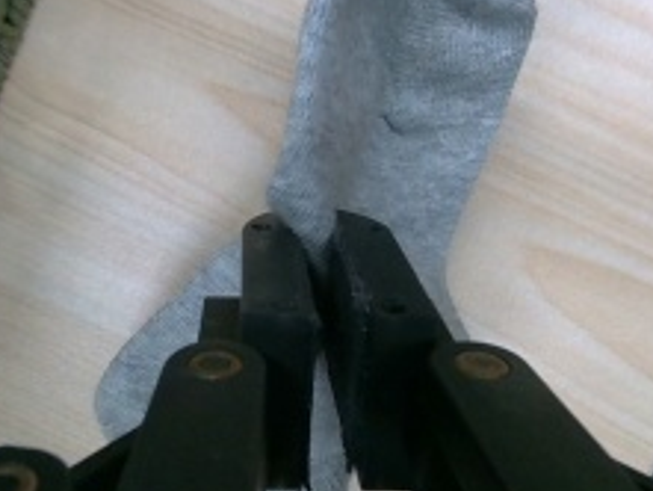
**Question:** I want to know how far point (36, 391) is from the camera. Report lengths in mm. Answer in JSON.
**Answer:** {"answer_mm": 169}

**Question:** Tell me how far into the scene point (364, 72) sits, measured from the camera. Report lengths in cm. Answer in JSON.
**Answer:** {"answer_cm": 11.9}

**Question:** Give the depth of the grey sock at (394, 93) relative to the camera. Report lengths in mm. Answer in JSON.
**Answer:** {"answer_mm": 138}

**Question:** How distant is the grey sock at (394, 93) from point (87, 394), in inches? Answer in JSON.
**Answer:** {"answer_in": 4.4}

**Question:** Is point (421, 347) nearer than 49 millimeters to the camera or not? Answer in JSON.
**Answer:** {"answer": false}

